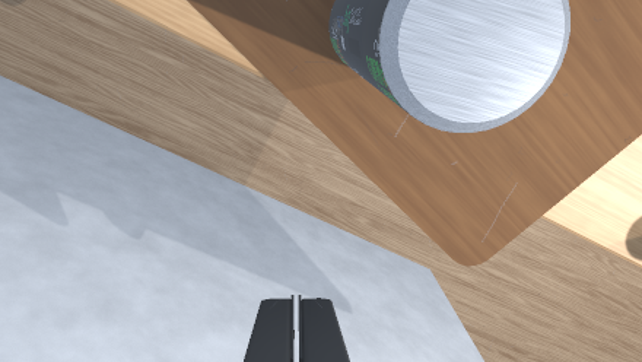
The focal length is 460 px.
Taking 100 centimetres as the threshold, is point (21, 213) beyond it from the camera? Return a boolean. False
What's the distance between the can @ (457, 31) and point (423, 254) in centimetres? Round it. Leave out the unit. 103
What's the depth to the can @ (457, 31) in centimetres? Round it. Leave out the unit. 12
